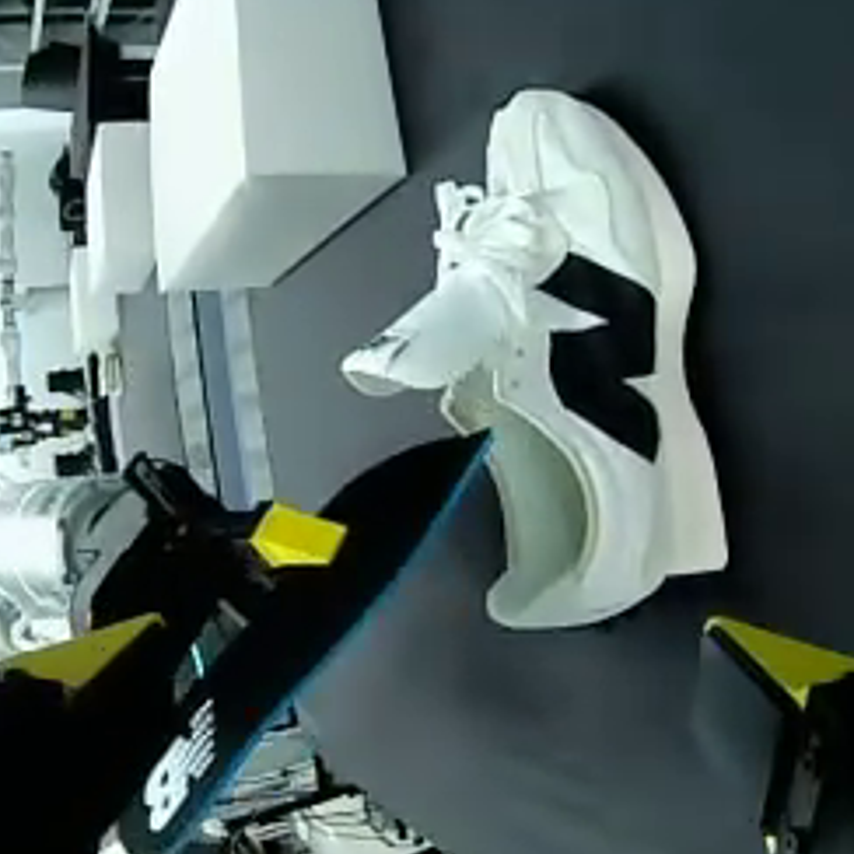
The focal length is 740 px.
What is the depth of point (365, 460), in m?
0.723
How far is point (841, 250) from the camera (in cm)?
28.9
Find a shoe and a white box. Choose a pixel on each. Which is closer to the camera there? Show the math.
Shoe: pixel (544, 334), depth: about 33.8 cm
White box: pixel (271, 82), depth: about 53.8 cm
Comparison: 33.8 < 53.8
Answer: shoe
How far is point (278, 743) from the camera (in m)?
2.086
